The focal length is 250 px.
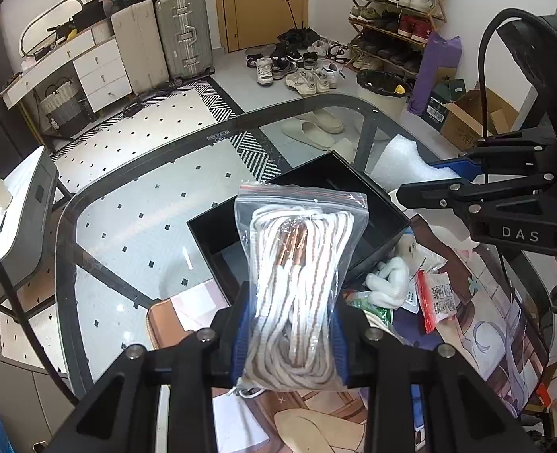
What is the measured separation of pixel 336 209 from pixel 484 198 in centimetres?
8.8

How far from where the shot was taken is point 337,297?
0.10 metres

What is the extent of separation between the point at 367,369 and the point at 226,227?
0.686ft

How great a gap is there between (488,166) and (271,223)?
16.1 cm

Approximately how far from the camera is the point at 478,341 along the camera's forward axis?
197 mm

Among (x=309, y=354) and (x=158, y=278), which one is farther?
(x=158, y=278)

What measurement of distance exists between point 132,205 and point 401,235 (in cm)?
99.3

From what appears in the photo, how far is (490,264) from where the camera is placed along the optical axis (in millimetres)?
249

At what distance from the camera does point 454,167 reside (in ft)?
0.46

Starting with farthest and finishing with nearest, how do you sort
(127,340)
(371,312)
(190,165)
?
(190,165) → (127,340) → (371,312)

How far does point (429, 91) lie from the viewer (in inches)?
41.22

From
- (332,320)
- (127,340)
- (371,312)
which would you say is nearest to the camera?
(332,320)

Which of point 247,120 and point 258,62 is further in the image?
point 258,62

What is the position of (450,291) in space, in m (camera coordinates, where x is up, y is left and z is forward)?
(-0.072, -0.187, 0.211)

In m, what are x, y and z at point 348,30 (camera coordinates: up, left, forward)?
(1.701, -0.577, 1.544)

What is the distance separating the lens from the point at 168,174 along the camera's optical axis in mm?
971

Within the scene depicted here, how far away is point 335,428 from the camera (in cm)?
16.9

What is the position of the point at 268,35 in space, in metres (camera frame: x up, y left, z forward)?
(1.861, 0.127, 1.849)

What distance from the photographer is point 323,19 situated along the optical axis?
1687 mm

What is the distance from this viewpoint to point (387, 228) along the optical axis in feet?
0.78

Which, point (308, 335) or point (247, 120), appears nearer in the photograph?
point (308, 335)

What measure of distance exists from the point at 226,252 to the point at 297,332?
189 millimetres

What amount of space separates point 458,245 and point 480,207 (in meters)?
0.23
